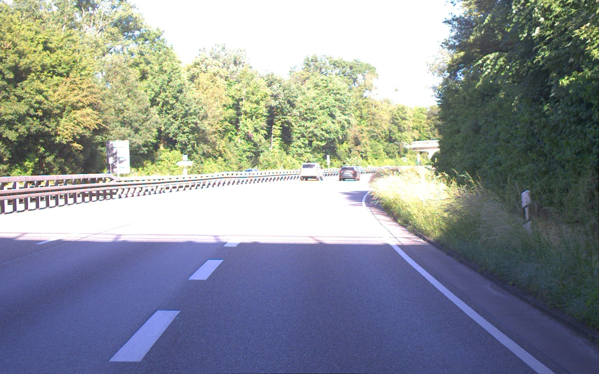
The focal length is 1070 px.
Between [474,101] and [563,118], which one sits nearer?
[563,118]

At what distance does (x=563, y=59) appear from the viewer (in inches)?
938

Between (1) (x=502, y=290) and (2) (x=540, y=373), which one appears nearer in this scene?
(2) (x=540, y=373)

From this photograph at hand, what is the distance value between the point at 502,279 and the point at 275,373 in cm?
676

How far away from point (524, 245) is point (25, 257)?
8.28 meters

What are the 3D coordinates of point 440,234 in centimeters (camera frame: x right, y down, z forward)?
(297, 106, 2227)

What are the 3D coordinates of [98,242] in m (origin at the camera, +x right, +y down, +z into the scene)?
(-3.83, 1.14, 20.58)

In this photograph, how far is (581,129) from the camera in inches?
921

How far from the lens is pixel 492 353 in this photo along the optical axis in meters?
8.86

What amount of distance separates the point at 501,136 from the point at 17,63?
172 ft

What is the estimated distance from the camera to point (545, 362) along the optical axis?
8560mm

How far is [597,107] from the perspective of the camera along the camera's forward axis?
23.0 m

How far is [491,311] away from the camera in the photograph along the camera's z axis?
11475mm

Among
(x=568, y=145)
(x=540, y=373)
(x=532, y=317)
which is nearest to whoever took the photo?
(x=540, y=373)

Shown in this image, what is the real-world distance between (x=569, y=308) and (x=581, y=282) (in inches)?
13.0

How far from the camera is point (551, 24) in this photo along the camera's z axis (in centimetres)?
2482

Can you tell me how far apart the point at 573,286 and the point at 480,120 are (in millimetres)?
32701

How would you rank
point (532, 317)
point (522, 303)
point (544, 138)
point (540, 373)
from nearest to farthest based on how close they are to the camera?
point (540, 373)
point (532, 317)
point (522, 303)
point (544, 138)

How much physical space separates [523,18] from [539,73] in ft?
4.57

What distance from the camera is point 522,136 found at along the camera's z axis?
102 feet

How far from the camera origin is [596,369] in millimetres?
8307

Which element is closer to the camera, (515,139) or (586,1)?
(586,1)

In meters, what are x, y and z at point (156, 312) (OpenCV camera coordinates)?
(-1.48, 1.35, 11.21)
